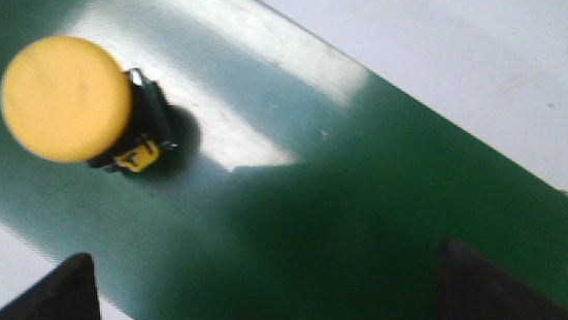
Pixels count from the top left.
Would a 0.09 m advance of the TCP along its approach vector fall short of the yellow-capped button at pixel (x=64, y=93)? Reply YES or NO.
NO
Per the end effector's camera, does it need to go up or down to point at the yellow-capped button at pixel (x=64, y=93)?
up
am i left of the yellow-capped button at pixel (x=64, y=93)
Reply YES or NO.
NO
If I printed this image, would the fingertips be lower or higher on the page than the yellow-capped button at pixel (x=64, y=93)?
lower
